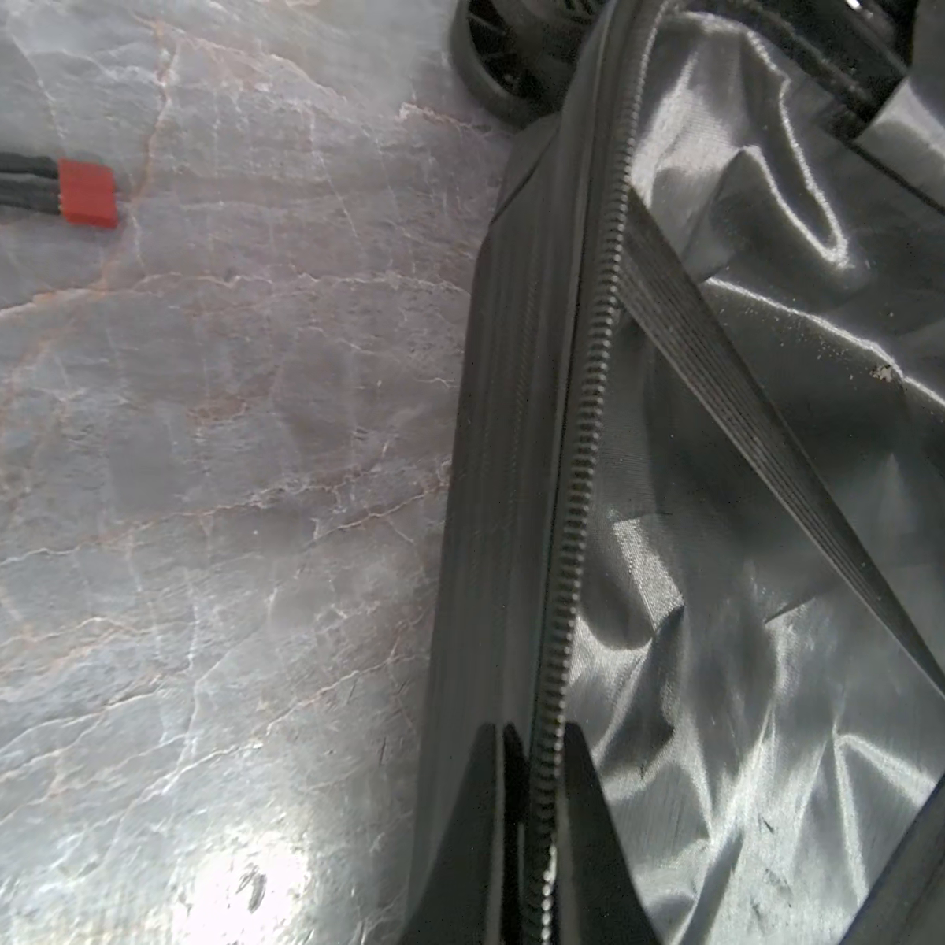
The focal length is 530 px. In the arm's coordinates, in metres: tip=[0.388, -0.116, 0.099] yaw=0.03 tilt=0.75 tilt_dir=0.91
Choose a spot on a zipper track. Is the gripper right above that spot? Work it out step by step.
Zipper track: pixel (540, 772)
Going straight down, the gripper lands at: (386, 651)
Offset right in the image ~ -0.009 m (measured in the arm's xy plane; from this camera angle, the point appears right of the landing spot)
Offset up in the image ~ 0.007 m (measured in the arm's xy plane; from this camera angle, the point appears below the landing spot)
Image right, in the arm's axes = (cos(yaw), sin(yaw)) = (cos(0.03), sin(0.03)) = (1.000, 0.030)
Image up, in the arm's axes = (-sin(yaw), cos(yaw)) = (-0.030, 1.000)
Move = offset right * image right + offset up * image up = -0.009 * (1.000, 0.030) + 0.007 * (-0.030, 1.000) = (-0.009, 0.007) m
Goal = tip + move = (0.388, -0.116) + (-0.009, 0.007) = (0.379, -0.109) m
Length of the move = sqrt((-0.009)**2 + 0.007**2) = 0.011 m
Lined up (within 0.02 m)? 0.011 < 0.02, so yes
